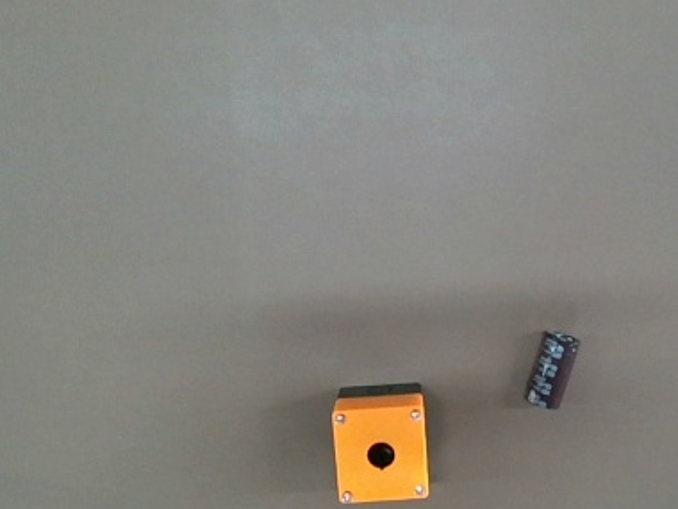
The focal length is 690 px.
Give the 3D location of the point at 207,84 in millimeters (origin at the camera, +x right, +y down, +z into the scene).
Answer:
(-102, -134, 577)

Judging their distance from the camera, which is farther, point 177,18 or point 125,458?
point 125,458

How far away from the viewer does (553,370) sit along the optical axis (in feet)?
1.818

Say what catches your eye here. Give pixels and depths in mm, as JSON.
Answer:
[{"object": "orange cube", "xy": [380, 443], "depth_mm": 542}]

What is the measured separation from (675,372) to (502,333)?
15.9 centimetres

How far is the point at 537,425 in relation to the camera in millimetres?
586

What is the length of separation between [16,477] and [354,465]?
0.308 metres

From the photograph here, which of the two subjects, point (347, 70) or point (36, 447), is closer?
point (347, 70)

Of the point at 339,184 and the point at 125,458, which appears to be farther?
the point at 125,458

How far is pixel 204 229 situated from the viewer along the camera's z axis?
0.592m

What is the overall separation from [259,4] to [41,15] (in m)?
0.169

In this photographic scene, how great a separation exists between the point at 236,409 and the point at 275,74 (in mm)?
283

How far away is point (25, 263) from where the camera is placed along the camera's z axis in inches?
23.97

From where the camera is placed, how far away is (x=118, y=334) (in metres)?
0.609

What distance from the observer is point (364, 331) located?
590mm

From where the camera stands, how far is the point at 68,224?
602 mm

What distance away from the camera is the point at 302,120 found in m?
0.573

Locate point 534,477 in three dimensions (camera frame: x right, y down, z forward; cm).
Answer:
(17.5, 20.0, 59.2)
